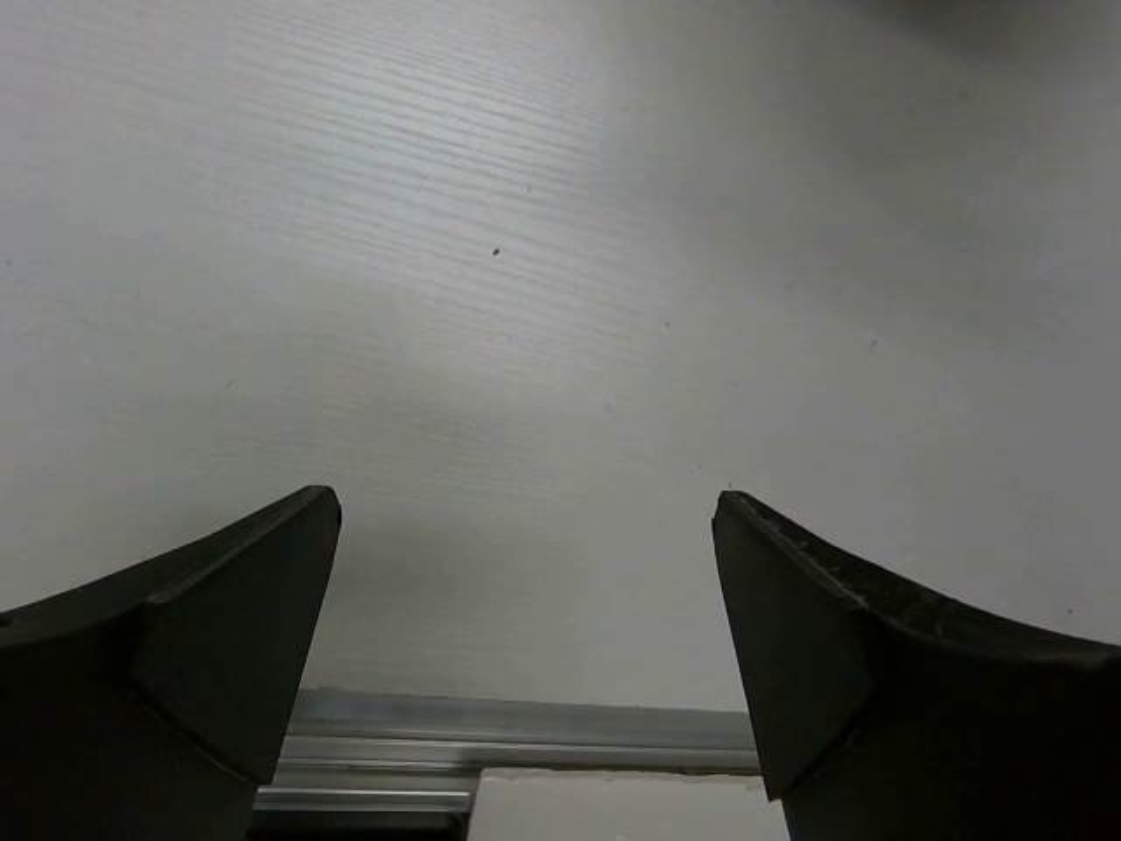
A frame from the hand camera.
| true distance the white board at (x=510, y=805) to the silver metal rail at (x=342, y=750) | 7.7 cm |
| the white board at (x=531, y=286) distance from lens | 27.1 cm |
